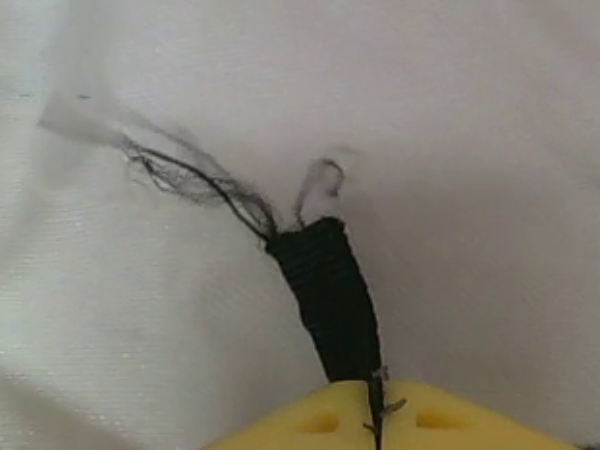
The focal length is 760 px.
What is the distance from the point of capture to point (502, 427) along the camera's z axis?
3.08 inches

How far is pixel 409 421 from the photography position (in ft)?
0.268

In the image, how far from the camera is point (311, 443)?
0.254 feet

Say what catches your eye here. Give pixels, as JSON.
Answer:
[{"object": "black zipper tape", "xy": [328, 288]}, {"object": "bag", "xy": [554, 37]}]

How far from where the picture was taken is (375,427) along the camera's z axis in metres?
0.080
